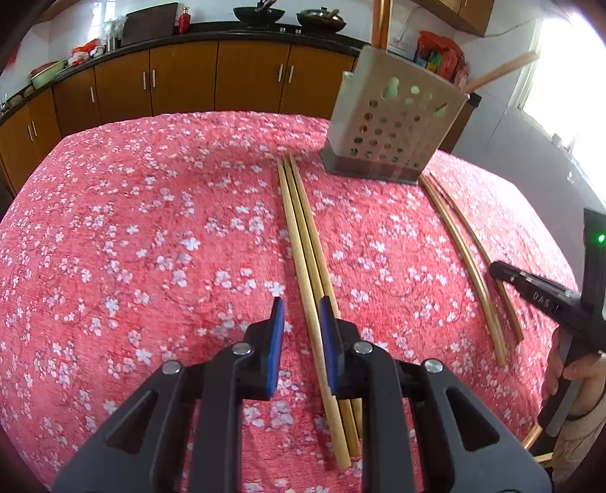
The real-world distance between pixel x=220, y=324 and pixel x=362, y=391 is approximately 8.8 centimeters.
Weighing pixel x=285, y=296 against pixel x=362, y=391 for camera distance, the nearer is pixel x=362, y=391.
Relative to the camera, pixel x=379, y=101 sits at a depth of 17.3 centimeters.
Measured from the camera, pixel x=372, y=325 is 14.1 centimeters away.
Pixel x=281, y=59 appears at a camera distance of 92.0 centimeters.
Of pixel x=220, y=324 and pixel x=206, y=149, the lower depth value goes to pixel x=220, y=324.
